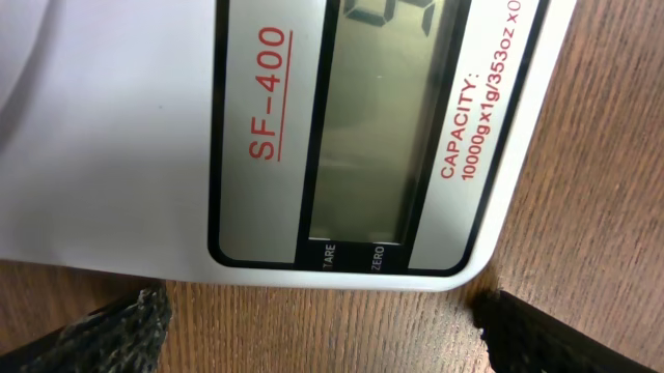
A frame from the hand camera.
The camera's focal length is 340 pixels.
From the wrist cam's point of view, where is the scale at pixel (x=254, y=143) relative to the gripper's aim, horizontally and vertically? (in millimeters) Relative to where the gripper currently aims, the scale at pixel (x=254, y=143) lies 13mm left and 53mm up.
